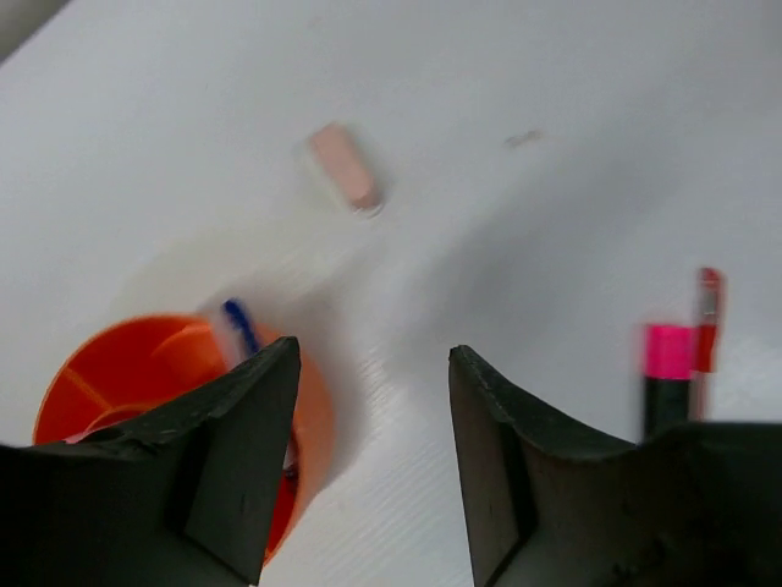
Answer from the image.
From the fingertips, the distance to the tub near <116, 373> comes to 19.0 centimeters.
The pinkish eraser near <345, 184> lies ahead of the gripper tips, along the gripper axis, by 16.3 centimeters.
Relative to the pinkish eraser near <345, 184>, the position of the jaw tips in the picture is lower.
